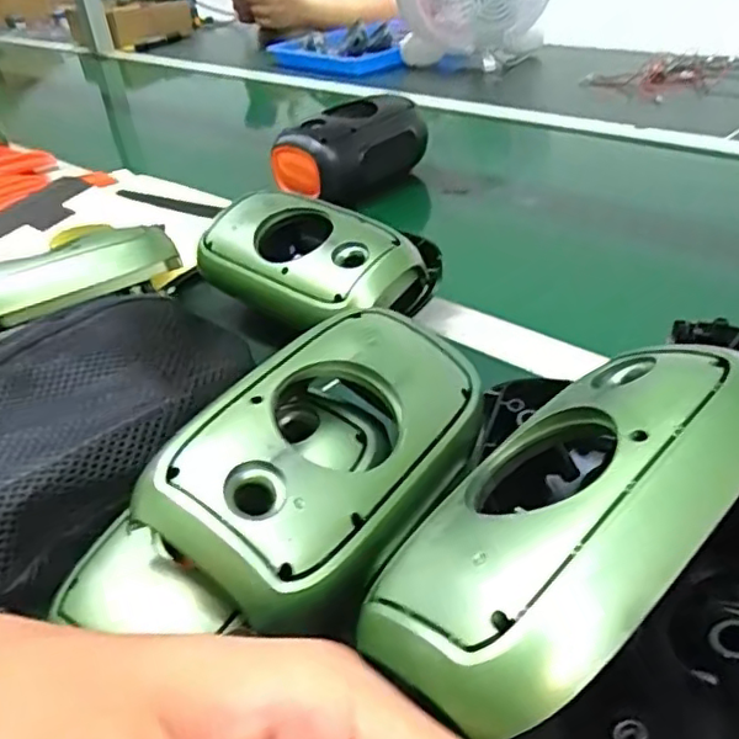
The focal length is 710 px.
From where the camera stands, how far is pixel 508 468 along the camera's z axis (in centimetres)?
26.1

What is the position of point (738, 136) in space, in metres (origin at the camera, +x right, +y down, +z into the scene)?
(0.400, -0.253, 0.773)

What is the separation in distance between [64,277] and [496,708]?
0.369 meters

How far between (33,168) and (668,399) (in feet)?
2.701

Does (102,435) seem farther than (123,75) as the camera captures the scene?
No

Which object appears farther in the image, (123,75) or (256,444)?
(123,75)

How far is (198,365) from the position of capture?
0.394 meters

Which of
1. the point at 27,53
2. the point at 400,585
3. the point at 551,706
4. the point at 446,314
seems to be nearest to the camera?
the point at 551,706

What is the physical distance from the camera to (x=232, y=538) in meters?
0.244

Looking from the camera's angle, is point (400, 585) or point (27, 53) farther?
point (27, 53)

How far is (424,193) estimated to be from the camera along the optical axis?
2.430 feet

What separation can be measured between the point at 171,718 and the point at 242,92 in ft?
4.788

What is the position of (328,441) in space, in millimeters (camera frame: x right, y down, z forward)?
(-18, 31, 308)

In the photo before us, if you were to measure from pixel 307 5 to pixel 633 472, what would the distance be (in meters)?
1.487

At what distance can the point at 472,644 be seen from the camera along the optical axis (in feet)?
0.607

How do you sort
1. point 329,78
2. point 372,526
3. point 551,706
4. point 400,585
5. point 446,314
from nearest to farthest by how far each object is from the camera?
1. point 551,706
2. point 400,585
3. point 372,526
4. point 446,314
5. point 329,78

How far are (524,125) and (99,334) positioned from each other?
610 mm

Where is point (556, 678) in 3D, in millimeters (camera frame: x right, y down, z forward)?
(47, 78, 178)

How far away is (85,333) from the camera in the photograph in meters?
0.385

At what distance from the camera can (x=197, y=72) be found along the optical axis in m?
1.468

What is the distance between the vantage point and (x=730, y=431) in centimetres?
21.4

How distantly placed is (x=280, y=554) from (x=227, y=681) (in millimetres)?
93

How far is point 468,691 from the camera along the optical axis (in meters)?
0.181
